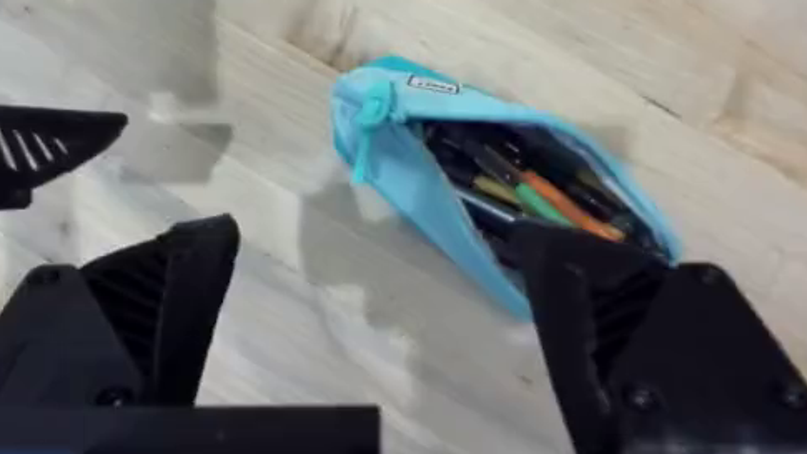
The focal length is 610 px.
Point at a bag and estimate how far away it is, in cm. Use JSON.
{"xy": [408, 112], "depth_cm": 32.7}
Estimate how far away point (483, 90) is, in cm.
41.9
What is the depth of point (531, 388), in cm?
42.6
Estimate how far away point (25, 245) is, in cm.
44.7
